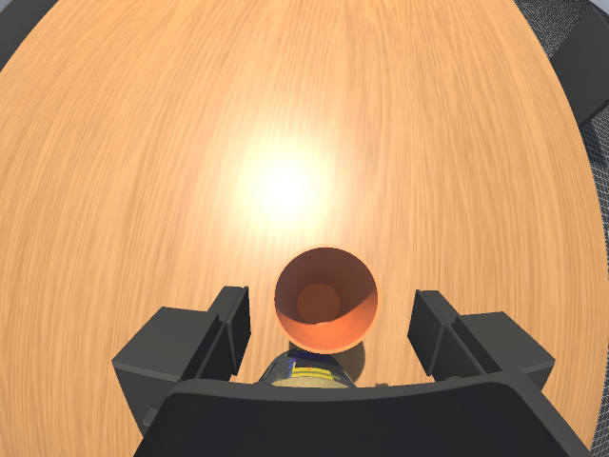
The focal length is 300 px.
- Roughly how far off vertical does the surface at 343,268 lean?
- 6 degrees
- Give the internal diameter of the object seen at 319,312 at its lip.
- 2.1 inches
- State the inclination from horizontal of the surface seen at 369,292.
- 87 degrees
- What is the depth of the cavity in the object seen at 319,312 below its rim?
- 3.3 inches
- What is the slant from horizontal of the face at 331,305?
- 0 degrees
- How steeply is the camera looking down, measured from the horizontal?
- 73 degrees
